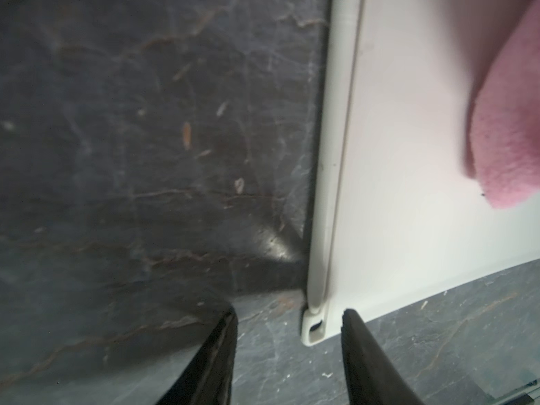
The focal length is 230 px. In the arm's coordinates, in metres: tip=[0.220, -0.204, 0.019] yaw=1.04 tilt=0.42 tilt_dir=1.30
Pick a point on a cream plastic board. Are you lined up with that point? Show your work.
Cream plastic board: at (409, 232)
Going straight down, the gripper lands at: (278, 312)
Gap right in the image ~ 0.066 m
Gap up in the image ~ 0.025 m
Image right, in the arm's axes = (cos(yaw), sin(yaw)) = (cos(1.04), sin(1.04)) = (0.506, 0.862)
Image up, in the arm's axes = (-sin(yaw), cos(yaw)) = (-0.862, 0.506)
Move = gap right * image right + gap up * image up = 0.066 * (0.506, 0.862) + 0.025 * (-0.862, 0.506) = (0.012, 0.070) m
New position = tip + move = (0.220, -0.204) + (0.012, 0.070) = (0.232, -0.134) m
Distance to move = sqrt(0.012**2 + 0.070**2) = 0.071 m
Lined up (within 0.02 m)? 0.071 >= 0.02, so no
